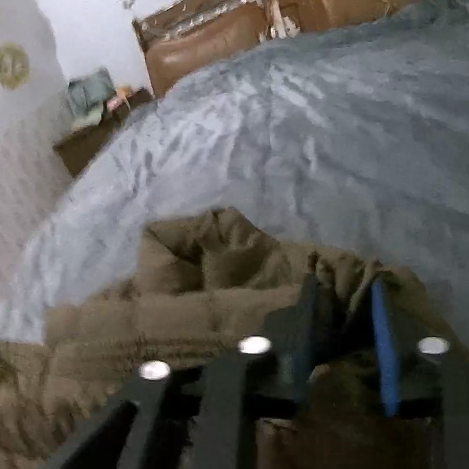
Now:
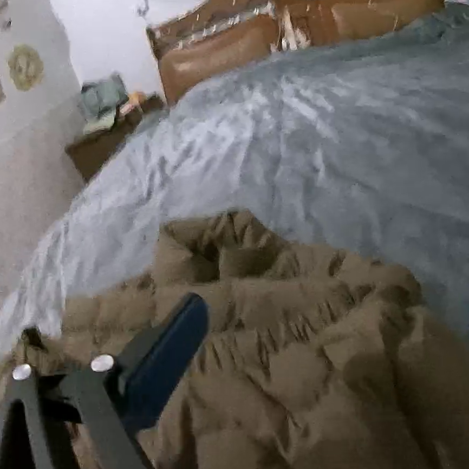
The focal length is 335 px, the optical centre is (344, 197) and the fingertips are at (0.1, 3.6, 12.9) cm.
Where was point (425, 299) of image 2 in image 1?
[431, 299]
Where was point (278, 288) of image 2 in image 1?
[263, 294]
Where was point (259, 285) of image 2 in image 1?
[243, 293]
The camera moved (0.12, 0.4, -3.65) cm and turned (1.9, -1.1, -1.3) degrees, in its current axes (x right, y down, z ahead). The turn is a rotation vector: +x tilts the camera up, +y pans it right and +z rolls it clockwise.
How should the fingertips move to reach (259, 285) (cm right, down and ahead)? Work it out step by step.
Match in image 1: (243, 293)
Lens distortion: small
Corrected for the turn = (243, 293) rotated by (-1.9, 1.1, 1.3) degrees = (247, 302)
Disparity in y = 302 - 285 = 17 px
Pixels from centre = 302 - 197 = 105 px
Depth = (focal length * move down - pixels from centre * move ahead) / disparity = (335 * 0.4 - 105 * (-3.65)) / 17 = (134 - (-383.25)) / 17 = 517.25 / 17 = 30.4 cm
Right of the camera ~ -8.1 cm
Down from the camera ~ 8.4 cm
From the fingertips = (right, down, depth) - fingertips = (-8.1, 8.4, 30.4) - (0.1, 3.6, 12.9) = (-8.2, 4.8, 17.5) cm
Is that point where the fingertips would close? no
